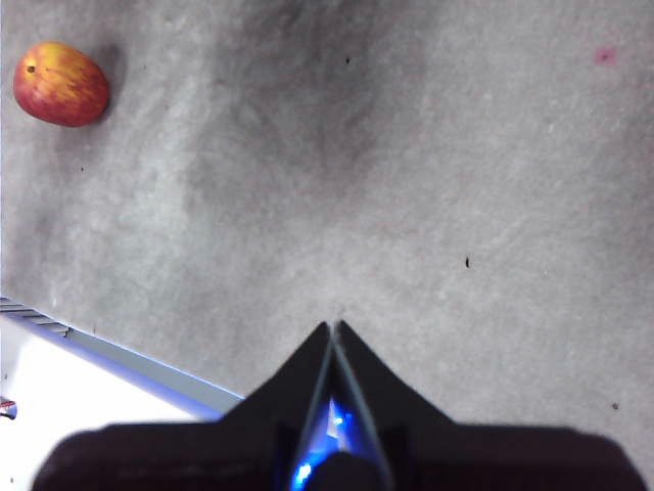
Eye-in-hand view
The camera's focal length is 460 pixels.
<question>What would it take, sideways and vertically, for the arm to point at the apple? Roughly is fine.</question>
<answer>left by 238 millimeters, up by 55 millimeters</answer>
<question>I need the approach-axis distance from the fingertips to the apple. Roughly is fine.</question>
<answer>approx. 309 millimeters</answer>
